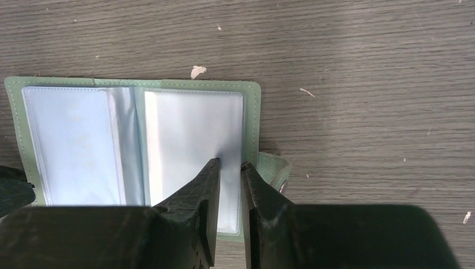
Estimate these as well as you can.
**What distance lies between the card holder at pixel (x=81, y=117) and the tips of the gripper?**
94 mm

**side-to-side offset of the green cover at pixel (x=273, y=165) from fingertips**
right 27 mm

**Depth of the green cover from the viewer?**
150 mm

